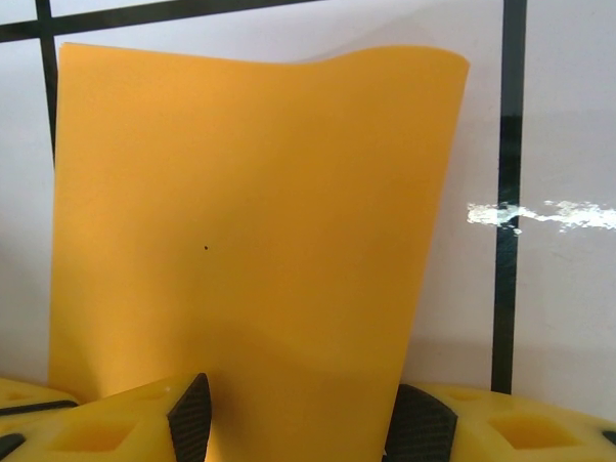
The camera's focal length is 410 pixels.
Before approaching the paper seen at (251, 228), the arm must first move 0.013 m to the left and 0.037 m up.
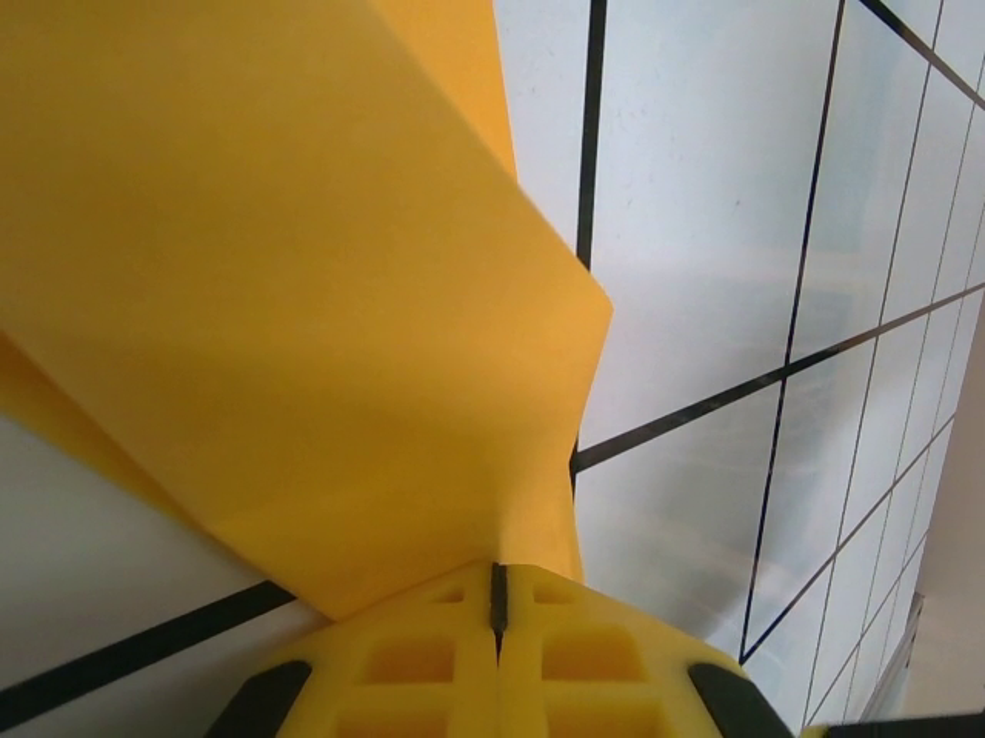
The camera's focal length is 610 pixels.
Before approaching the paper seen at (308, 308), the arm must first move 0.020 m to the left and 0.050 m up.
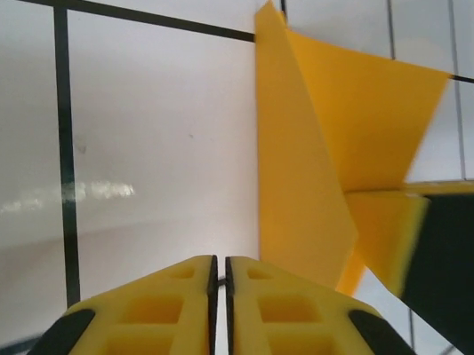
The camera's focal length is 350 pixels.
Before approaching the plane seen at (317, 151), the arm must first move 0.034 m to the right and 0.014 m up.
